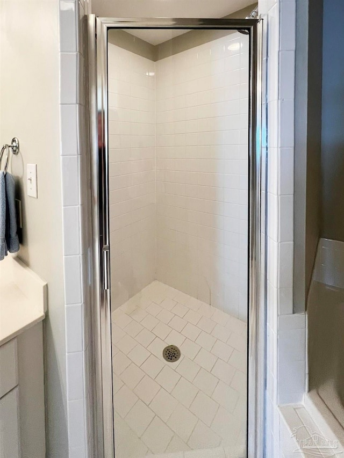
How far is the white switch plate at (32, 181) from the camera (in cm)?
110.4
